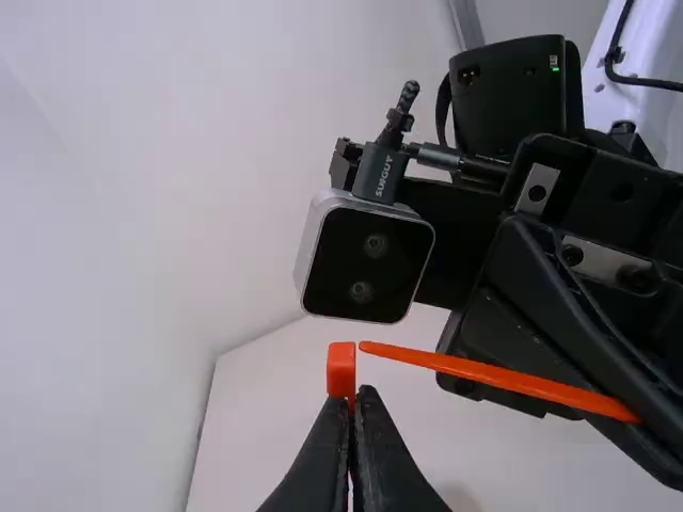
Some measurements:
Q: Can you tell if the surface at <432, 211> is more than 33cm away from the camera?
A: No.
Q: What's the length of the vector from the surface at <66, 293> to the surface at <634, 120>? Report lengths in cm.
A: About 73.9cm.
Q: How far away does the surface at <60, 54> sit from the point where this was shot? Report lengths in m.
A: About 0.746m.
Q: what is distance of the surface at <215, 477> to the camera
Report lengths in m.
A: About 0.661m.
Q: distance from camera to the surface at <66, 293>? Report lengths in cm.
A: About 64.0cm.
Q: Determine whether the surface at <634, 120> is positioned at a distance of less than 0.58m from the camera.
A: Yes.
